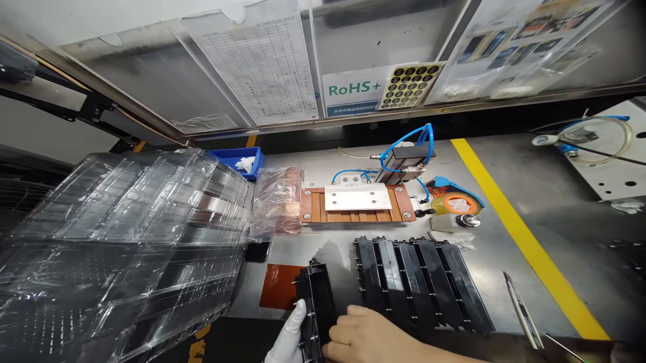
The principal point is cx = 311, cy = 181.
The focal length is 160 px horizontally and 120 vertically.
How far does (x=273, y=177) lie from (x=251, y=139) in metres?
1.434

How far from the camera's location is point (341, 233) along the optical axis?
507mm

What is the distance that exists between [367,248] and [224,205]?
397 mm

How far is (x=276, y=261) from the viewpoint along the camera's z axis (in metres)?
0.483

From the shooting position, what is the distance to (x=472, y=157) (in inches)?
22.32

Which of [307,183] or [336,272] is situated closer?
[336,272]

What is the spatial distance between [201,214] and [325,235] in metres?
0.354

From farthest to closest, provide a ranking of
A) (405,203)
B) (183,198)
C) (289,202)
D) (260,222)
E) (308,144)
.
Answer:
(308,144), (289,202), (260,222), (405,203), (183,198)

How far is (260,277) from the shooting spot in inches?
18.60

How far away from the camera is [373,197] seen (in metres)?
0.422

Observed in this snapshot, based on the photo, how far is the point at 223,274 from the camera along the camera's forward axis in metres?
0.409

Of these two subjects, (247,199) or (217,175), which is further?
(247,199)

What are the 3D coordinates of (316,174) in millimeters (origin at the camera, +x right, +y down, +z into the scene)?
(19, -38, 614)

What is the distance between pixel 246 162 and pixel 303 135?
4.049 ft

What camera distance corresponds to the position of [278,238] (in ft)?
1.727

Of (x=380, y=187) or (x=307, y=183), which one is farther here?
(x=307, y=183)

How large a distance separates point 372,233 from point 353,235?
2.36 inches

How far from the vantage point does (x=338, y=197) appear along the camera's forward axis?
436mm

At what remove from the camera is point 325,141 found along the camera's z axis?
175.5cm

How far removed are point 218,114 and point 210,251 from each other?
508 millimetres

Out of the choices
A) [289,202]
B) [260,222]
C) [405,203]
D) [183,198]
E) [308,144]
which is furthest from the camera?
[308,144]

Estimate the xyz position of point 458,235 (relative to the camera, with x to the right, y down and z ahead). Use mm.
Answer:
(402, 195, 438)

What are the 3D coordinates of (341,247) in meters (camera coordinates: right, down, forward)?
(0.087, 0.259, 0.476)
